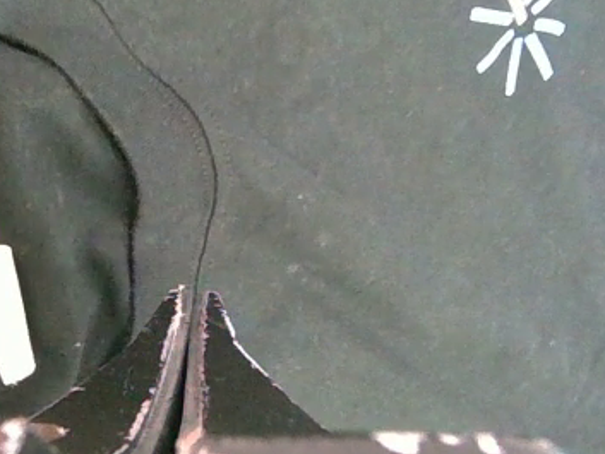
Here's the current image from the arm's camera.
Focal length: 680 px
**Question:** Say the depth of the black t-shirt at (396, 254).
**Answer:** 24.2 cm

